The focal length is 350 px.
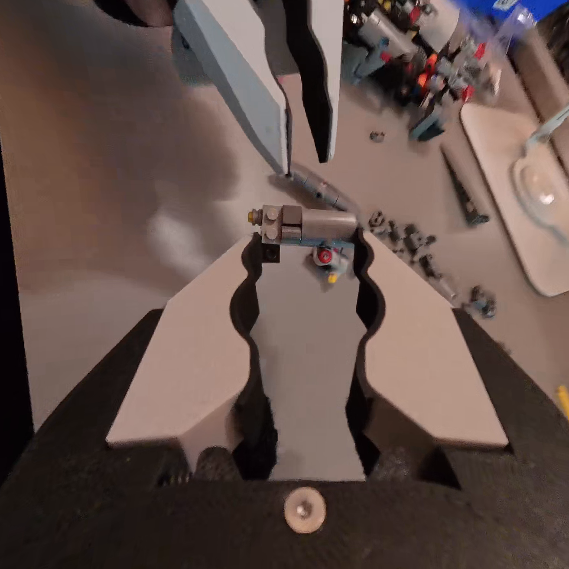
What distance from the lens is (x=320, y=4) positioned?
0.429 ft

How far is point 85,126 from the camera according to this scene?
186 millimetres

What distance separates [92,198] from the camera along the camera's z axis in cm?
17.8

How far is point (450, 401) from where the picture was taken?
0.068 m

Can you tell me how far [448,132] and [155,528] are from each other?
0.392 metres

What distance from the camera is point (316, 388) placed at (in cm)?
20.0

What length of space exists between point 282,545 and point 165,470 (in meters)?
0.024

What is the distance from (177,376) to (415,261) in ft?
0.728

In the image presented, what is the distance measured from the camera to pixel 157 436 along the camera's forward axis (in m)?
0.066

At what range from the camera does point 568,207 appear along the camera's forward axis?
0.398 m

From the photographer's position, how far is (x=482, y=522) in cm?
4.8

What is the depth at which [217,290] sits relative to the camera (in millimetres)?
100

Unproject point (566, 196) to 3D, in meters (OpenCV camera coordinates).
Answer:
(0.356, -0.111, 0.407)

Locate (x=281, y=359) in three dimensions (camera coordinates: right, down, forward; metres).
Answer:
(0.000, 0.041, 0.196)

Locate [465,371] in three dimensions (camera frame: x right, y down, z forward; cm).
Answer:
(4.0, 1.9, 7.4)
